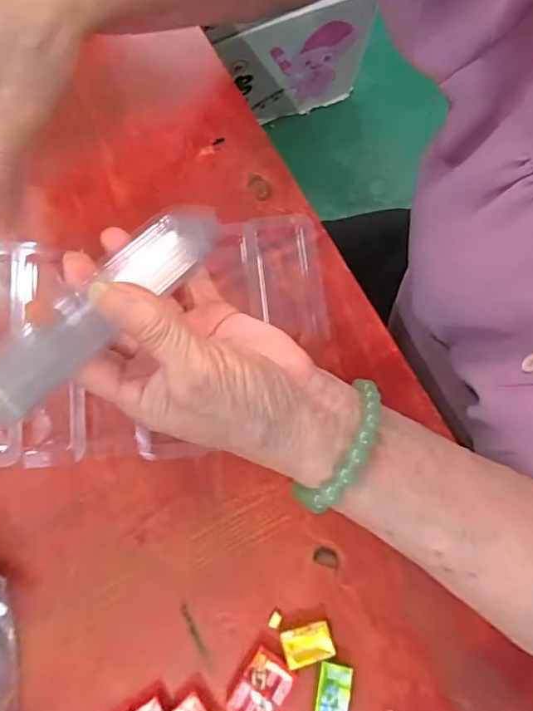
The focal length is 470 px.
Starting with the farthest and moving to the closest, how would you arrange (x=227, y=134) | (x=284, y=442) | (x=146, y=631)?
(x=227, y=134), (x=146, y=631), (x=284, y=442)

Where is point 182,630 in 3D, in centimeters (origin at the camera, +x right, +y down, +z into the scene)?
(-4.8, 14.4, 28.2)

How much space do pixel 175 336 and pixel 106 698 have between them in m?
0.209

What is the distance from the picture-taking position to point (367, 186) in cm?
103.9

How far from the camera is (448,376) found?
0.375 metres

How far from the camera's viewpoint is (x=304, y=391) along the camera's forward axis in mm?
223

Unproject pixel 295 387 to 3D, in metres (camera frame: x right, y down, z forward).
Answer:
(0.012, 0.011, 0.220)

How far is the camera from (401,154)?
103.3 centimetres

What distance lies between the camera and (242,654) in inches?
11.06

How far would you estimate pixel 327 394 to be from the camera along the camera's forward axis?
23.2 centimetres

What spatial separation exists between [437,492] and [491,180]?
171 millimetres

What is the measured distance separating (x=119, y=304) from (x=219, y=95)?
0.213 metres

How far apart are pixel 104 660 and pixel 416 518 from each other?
7.39 inches

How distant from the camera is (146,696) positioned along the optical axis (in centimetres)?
27.8

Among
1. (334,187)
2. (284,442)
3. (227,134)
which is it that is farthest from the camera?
(334,187)

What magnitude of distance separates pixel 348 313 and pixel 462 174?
111 millimetres

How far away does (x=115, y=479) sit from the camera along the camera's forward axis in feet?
0.937

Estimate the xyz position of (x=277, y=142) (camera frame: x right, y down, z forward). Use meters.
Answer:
(0.025, -0.512, 1.033)

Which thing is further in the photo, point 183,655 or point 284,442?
point 183,655

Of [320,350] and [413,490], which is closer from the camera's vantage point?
[413,490]

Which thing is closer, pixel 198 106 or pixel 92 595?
pixel 92 595

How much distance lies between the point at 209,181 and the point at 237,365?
0.169 meters

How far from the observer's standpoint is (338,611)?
288 mm
